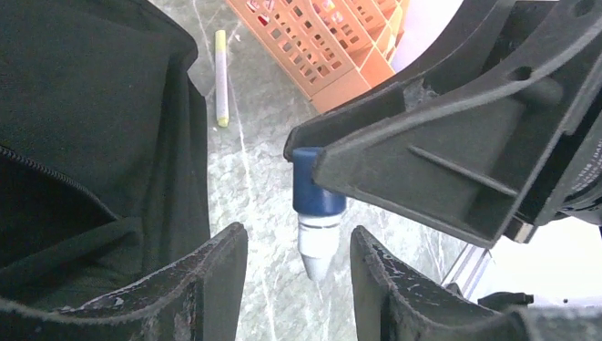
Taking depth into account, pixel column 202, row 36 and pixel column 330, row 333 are 0.365 m apart.
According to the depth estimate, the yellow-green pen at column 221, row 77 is 0.448 m from the camera.
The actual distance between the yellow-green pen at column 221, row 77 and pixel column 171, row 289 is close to 0.391 m.
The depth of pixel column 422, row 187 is 0.141 m.
